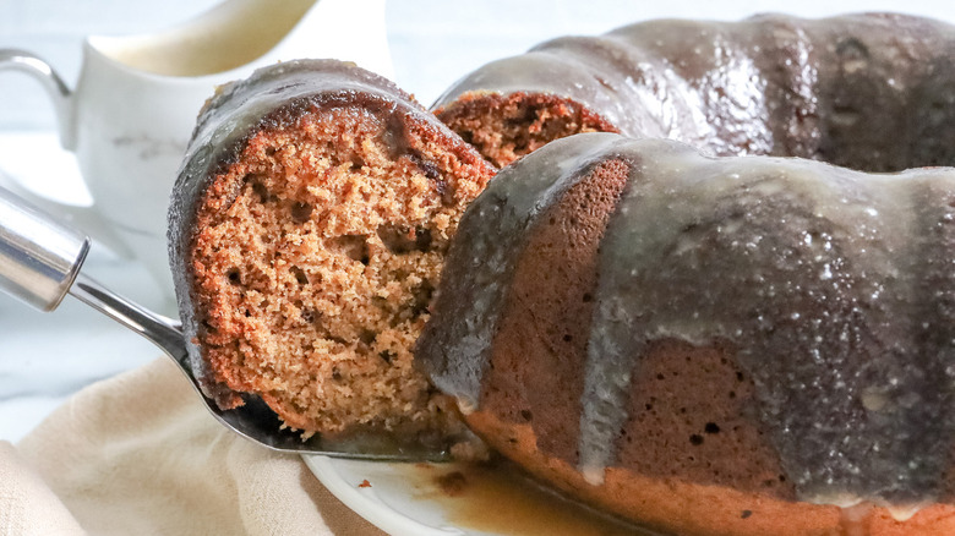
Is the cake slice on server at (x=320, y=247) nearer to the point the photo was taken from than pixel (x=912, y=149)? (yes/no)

Yes

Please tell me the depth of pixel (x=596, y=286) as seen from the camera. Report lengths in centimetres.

33.3 cm

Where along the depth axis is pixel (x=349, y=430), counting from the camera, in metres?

0.376 m

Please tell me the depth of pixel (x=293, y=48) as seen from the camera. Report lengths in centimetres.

48.8 cm

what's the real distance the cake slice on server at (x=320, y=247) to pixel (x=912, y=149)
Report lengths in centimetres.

19.2 cm

